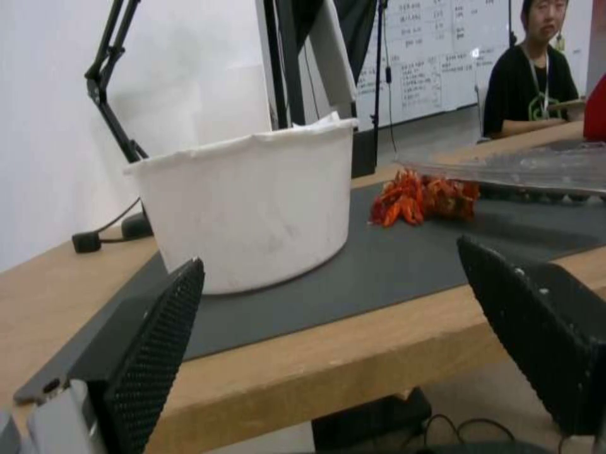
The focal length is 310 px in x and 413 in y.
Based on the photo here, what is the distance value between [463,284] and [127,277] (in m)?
0.344

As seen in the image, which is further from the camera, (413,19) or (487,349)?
(413,19)

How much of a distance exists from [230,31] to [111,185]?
414mm

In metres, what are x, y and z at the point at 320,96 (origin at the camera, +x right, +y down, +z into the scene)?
(0.155, -0.834, 2.600)

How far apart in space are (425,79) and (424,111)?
0.652ft

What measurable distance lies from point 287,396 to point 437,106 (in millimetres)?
2906

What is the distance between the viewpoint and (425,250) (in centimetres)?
25.9

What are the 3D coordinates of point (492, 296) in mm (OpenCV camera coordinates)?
(62, 17, 99)

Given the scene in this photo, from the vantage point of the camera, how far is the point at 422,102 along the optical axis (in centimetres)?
264.3

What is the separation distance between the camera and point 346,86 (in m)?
1.337

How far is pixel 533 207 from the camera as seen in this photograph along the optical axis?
303 millimetres

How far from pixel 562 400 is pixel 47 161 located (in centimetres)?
97.0

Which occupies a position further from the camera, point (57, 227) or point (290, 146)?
point (57, 227)

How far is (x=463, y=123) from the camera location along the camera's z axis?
9.289 feet

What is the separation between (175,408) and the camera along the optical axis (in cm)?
14.7

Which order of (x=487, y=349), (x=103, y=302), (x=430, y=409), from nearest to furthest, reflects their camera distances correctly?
(x=487, y=349) < (x=103, y=302) < (x=430, y=409)

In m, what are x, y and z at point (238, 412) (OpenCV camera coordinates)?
(-0.031, 0.067, 0.149)

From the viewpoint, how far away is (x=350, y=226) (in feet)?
1.215

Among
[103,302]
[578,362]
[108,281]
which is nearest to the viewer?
[578,362]

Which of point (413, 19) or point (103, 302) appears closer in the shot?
point (103, 302)

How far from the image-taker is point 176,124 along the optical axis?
2.511 ft

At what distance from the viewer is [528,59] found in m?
1.703

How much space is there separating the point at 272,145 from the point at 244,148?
0.020m
